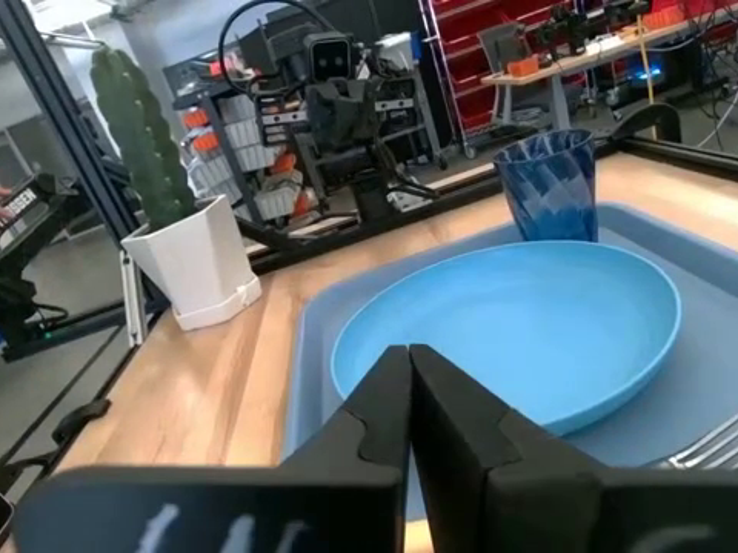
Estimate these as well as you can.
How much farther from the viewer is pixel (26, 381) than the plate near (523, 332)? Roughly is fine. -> about 106 inches
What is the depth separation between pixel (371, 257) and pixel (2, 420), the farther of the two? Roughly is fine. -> about 79 inches
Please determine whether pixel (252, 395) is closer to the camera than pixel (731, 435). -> no
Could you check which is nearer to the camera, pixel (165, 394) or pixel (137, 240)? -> pixel (165, 394)
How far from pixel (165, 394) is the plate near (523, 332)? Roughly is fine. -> about 14 inches
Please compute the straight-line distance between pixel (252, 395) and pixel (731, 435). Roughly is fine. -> about 14 inches
